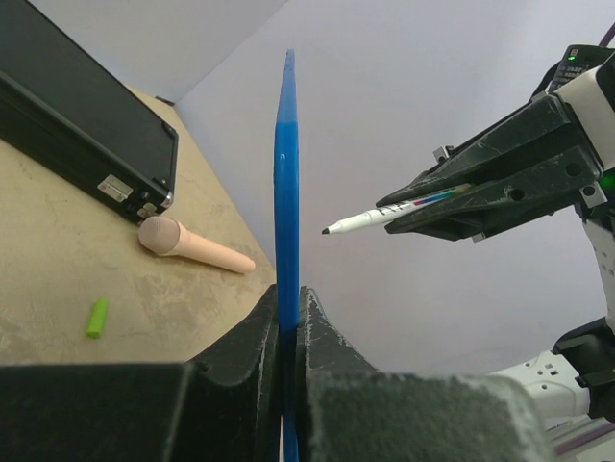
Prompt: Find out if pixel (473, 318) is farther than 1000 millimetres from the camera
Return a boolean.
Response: False

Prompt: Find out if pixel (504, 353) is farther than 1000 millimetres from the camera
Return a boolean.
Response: False

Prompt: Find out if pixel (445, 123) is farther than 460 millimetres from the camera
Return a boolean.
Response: True

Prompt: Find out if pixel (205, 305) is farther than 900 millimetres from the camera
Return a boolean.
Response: False

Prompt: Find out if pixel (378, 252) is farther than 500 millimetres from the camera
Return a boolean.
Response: True

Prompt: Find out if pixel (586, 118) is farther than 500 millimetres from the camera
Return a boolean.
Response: False

